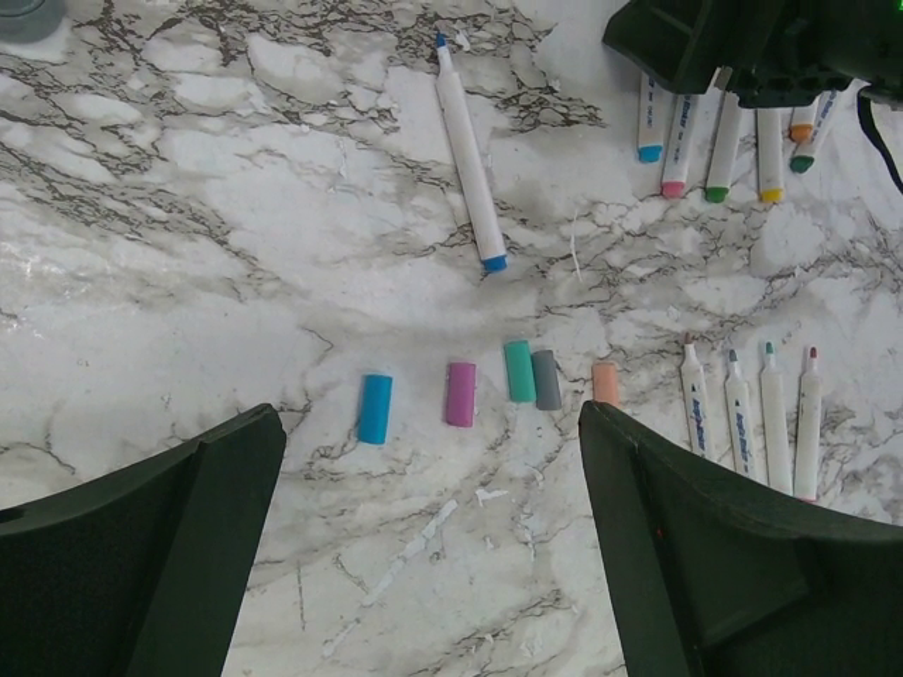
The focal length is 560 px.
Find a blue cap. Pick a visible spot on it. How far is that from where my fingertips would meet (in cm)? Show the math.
Where the fingertips would meet: pixel (429, 414), depth ≈ 14.9 cm
Blue cap: pixel (377, 387), depth ≈ 24.8 cm
Forward = object depth − fingertip depth = 24.8 − 14.9 = 9.9 cm
Right of the fingertips ≈ -2.8 cm
Down from the fingertips ≈ 0.0 cm
Straight-line distance = √(forward² + right² + down²) = √(9.9² + (-2.8)² + 0.0²) = 10.3 cm
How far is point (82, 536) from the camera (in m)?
0.069
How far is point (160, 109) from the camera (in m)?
0.211
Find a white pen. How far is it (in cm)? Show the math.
Location: (462, 137)
Edge pixels: (437, 43), (498, 271)
Size in pixels = √((498 − 437)² + (271 − 43)²) = 236 px
True size ≈ 10.9 cm
Distance from the camera = focal length × true size / size in pixels = 560 × 10.9 / 236 = 25.9 cm
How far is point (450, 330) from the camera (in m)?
0.269
